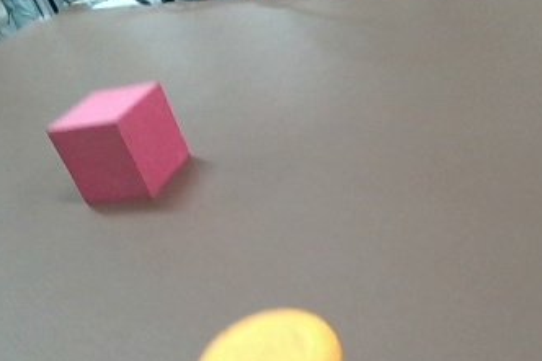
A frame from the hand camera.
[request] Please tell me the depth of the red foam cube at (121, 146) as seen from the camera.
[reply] 407 mm
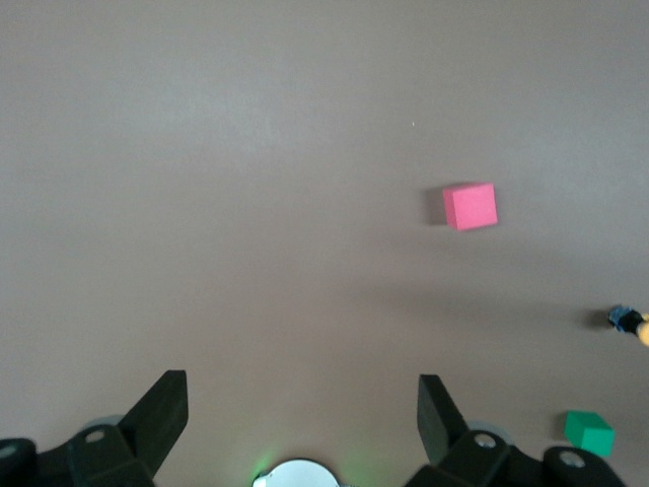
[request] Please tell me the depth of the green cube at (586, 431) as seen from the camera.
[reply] 649 mm
